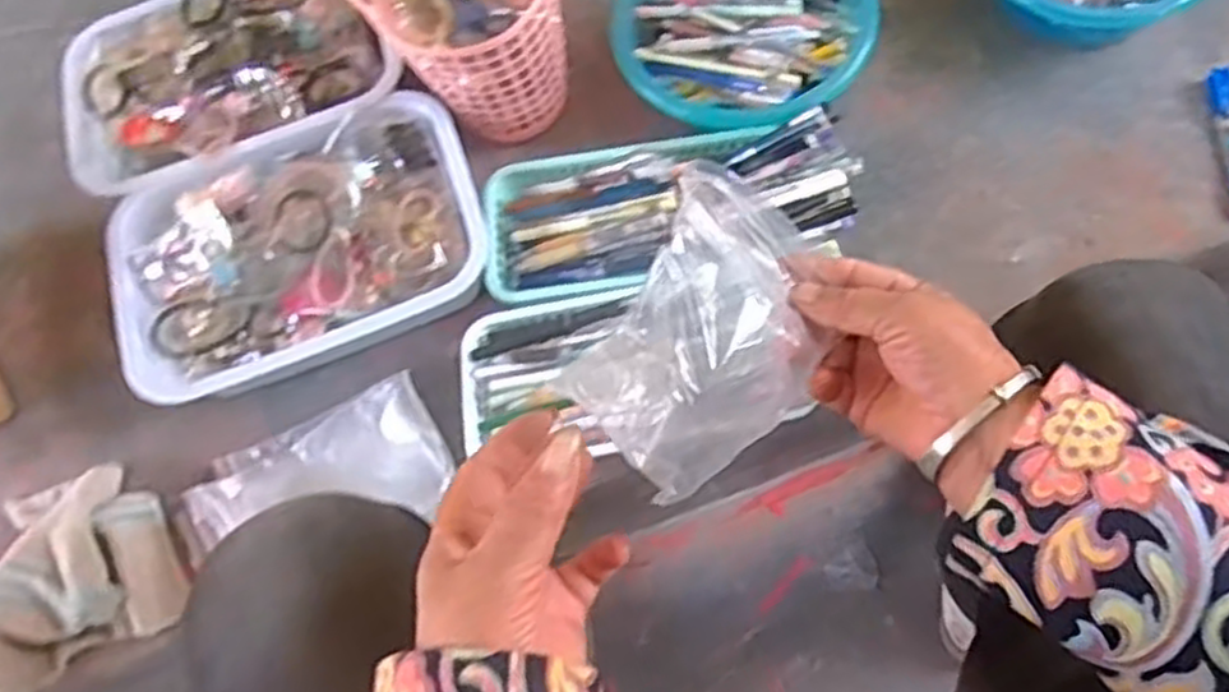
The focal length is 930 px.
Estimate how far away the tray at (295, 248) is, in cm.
77.1
